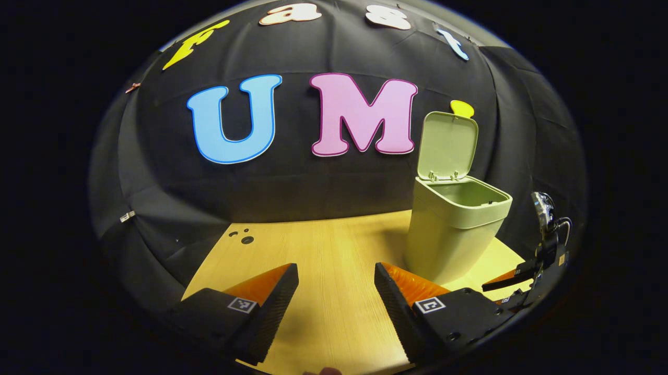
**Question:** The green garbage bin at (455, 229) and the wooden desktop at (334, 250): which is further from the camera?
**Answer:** The wooden desktop.

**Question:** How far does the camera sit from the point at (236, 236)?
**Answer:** 55.1 cm.

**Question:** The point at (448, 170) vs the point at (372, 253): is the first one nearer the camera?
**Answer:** Yes.

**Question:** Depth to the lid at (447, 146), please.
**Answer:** 33.8 cm.

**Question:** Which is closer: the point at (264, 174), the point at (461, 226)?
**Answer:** The point at (461, 226).

